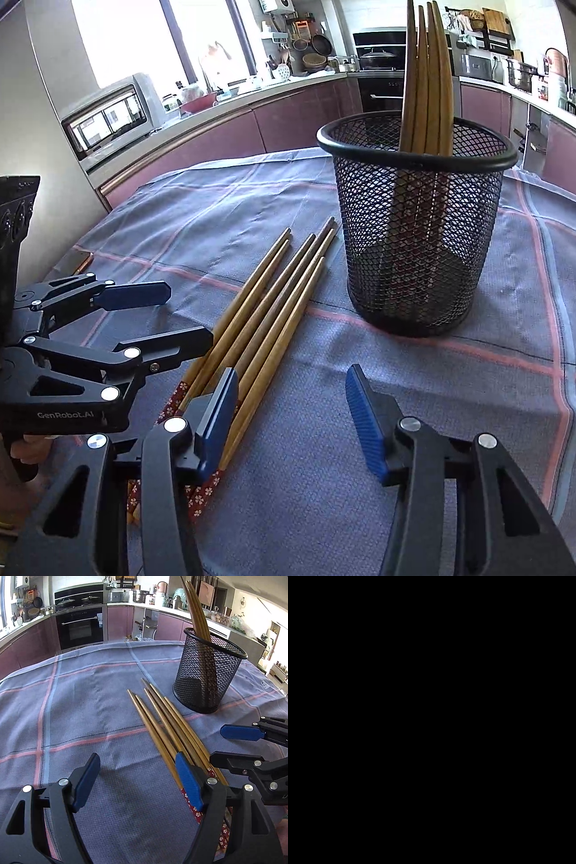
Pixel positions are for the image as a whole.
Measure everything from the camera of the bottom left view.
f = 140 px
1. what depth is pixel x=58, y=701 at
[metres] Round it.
0.17 m
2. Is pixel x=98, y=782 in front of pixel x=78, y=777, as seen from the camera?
nope
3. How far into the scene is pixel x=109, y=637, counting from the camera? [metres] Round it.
1.98 m
